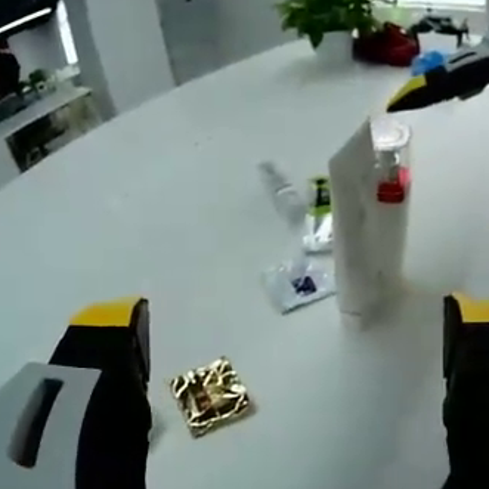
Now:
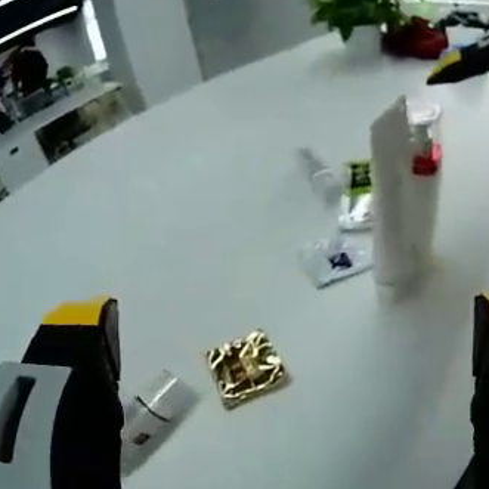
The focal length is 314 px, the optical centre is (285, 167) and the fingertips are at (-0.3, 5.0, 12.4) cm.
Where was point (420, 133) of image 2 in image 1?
[386, 159]
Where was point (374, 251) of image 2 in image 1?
[337, 279]
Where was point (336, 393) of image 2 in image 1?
[302, 422]
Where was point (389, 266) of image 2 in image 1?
[353, 295]
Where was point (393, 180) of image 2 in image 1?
[356, 210]
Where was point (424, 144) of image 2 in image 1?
[390, 169]
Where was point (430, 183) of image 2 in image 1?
[397, 210]
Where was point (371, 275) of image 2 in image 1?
[336, 302]
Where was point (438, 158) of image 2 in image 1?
[405, 183]
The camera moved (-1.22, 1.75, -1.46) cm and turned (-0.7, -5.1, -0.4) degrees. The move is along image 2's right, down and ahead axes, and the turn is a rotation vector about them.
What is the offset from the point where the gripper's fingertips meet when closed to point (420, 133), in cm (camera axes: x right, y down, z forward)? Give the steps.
Match in image 1: (386, 159)
Lens distortion: too large to triangulate
Depth by eye: about 22.2 cm
Right of the camera: about 10.2 cm
Down from the camera: about -2.6 cm
Offset = (right, down, depth) - fingertips = (10.2, -2.6, 22.2) - (-0.3, 5.0, 12.4) = (10.5, -7.6, 9.8) cm
Between the fingers? no
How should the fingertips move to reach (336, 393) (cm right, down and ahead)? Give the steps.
Match in image 1: (302, 422)
Lens distortion: too large to triangulate
Depth by eye: about 20.0 cm
Right of the camera: about 4.0 cm
Down from the camera: about 18.0 cm
Offset = (right, down, depth) - fingertips = (4.0, 18.0, 20.0) - (-0.3, 5.0, 12.4) = (4.3, 13.0, 7.6) cm
Between the fingers? no
